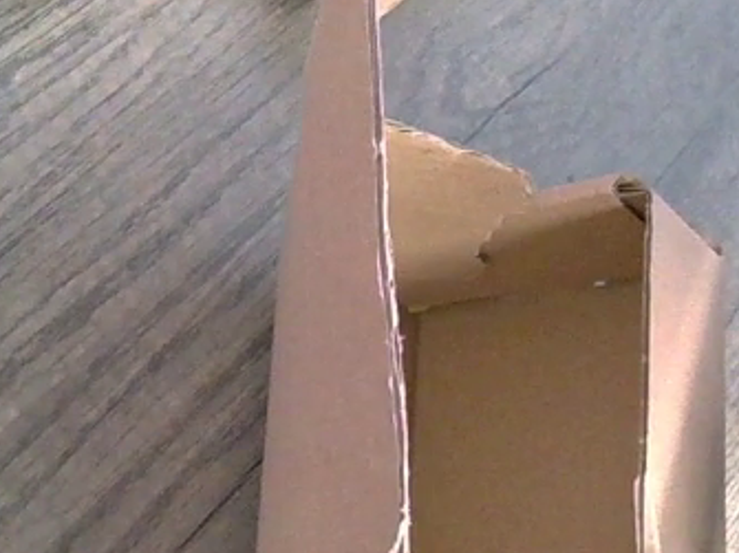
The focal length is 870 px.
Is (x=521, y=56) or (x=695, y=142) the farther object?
(x=695, y=142)

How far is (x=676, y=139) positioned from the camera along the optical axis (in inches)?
13.04

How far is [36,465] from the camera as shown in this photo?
0.669 feet

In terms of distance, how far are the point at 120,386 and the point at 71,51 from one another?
89 millimetres

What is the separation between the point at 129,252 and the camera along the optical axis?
0.227 m

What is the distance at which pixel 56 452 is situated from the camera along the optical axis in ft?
0.679

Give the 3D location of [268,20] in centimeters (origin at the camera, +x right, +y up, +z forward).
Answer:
(-3.0, 7.4, 26.2)

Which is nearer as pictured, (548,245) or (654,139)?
(548,245)

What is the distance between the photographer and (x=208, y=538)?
218 millimetres

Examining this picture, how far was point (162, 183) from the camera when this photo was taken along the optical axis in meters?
0.236

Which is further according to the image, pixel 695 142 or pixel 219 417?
pixel 695 142

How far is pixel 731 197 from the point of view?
1.109 ft

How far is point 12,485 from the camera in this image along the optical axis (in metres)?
0.201

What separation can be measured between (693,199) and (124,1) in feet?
0.696

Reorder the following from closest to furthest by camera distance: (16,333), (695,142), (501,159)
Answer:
(16,333), (501,159), (695,142)

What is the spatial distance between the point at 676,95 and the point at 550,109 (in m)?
0.064

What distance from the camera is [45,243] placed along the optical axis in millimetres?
218

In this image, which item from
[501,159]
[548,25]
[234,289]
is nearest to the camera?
[234,289]

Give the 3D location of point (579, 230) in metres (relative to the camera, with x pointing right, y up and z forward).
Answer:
(0.043, 0.009, 0.180)

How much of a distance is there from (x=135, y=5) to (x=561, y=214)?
137 mm

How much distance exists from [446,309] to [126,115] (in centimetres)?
10.0

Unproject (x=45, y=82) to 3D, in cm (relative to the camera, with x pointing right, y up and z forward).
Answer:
(-8.3, 4.9, 22.8)

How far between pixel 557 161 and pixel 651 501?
7.18 inches
